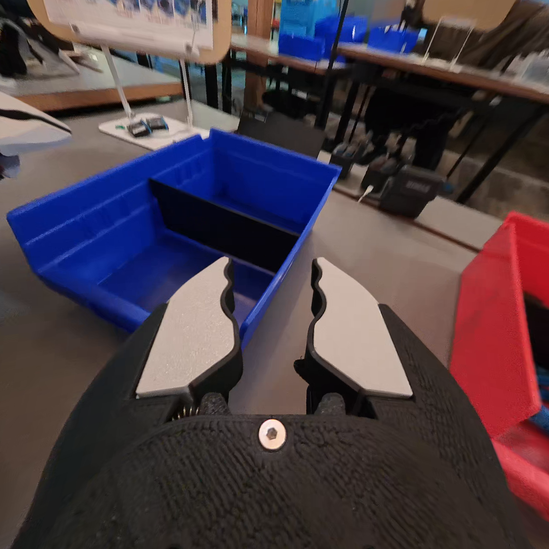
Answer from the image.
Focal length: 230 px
[request] For the table near (x=371, y=267) and the red bin near (x=490, y=326), how much farther from the camera is the first? Use centimeters. Round it. Number only.
[reply] 13
[request] In the actual world, the spot at (x=171, y=176) is how far from the red bin near (x=490, y=326)? Use centimeters. Round it. Number only.
[reply] 40
[request] Of the two, the spot at (x=151, y=394) and the black divider near (x=226, y=226), which is closest to the camera?
[reply] spot at (x=151, y=394)
[request] Tell me the distance from the camera to the spot at (x=489, y=442). Use centimeters. Round it. Number only.
[reply] 5
